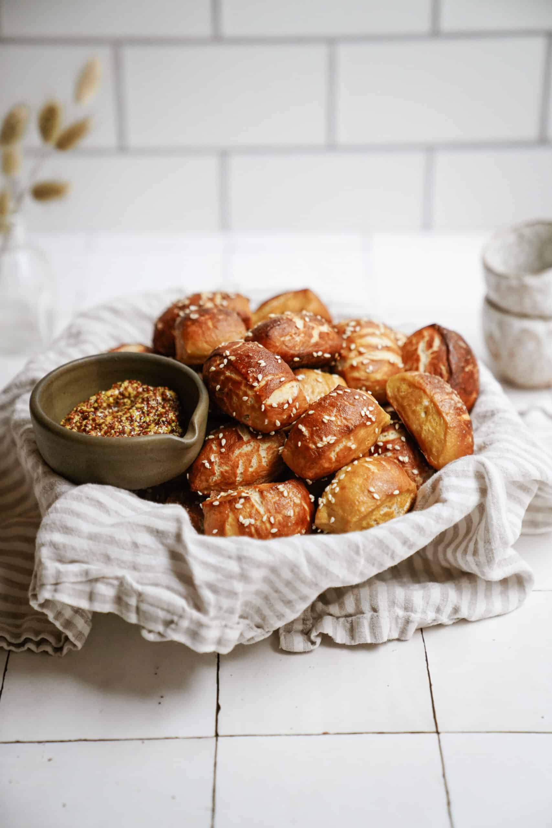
(1) What depth would a depth sensor at the camera report for the golden brown pretzel roll @ column 260, row 511? [inches] Roughly is fine. Return JSON.
Solution: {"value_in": 28}
(2) Is the spot at pixel column 66, row 689 at less than 60 in from the camera? Return JSON.
Solution: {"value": true}
(3) Tell me the distance from the viewpoint to the spot at pixel column 481, row 589. [inches] Roughly is fine. Return JSON.
Solution: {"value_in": 30}
(4) How far does the camera sit from the spot at pixel column 115, row 463? [inches] Roughly is fine. Return JSON.
Solution: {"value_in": 28}
(5) Depth reading at the spot at pixel column 404, row 494? [inches] Roughly is fine. Return JSON.
Solution: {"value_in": 29}
(6) Taking depth into account, what's the distance between the spot at pixel column 481, row 589 and the golden brown pretzel roll @ column 260, row 511? [inches] Roughly is fine. Return JSON.
Solution: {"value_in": 6}
(7) What's the straight distance from the spot at pixel column 404, row 494 over to the spot at pixel column 115, row 463? [inches] Roughly is fine. Return JSON.
Solution: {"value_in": 6}
